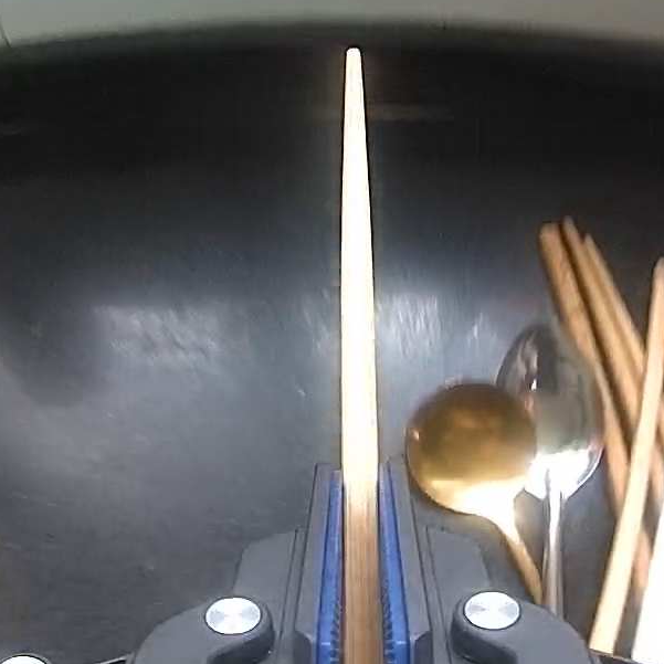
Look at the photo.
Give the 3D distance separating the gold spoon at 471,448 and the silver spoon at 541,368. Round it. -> about 4 cm
